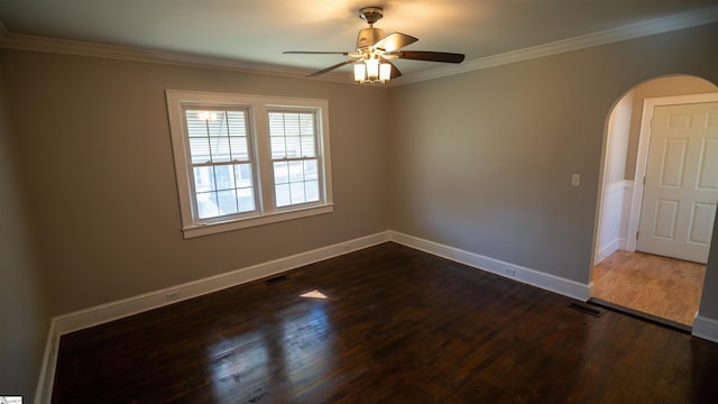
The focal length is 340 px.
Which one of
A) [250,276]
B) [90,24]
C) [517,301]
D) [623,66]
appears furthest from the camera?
[250,276]

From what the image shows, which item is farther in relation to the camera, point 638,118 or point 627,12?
point 638,118

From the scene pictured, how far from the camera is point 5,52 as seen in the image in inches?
104

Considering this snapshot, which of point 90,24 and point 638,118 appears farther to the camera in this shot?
point 638,118

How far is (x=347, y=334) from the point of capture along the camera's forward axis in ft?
9.74

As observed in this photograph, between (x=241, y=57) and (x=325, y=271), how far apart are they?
2706 mm

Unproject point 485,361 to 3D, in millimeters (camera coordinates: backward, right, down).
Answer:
(-2578, 969, 1227)

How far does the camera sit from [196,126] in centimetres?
366

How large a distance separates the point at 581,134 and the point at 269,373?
11.7 ft

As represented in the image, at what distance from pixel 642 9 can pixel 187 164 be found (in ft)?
13.7

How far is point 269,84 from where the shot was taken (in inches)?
159

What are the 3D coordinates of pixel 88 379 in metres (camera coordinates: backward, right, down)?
(-2.48, -2.00, 1.31)

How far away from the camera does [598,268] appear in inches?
170

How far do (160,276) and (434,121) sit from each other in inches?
151

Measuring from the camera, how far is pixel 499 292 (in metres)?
3.72

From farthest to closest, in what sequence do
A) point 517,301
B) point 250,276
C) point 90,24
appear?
point 250,276, point 517,301, point 90,24

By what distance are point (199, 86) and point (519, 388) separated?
3.94m

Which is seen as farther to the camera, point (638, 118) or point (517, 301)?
point (638, 118)

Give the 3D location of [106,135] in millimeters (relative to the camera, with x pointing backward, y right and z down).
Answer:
(-3102, -2336, -616)

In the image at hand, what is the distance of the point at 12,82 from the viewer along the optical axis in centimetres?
268

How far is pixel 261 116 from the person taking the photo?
4.02 meters

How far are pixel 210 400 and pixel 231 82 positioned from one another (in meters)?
3.09

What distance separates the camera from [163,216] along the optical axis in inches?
137
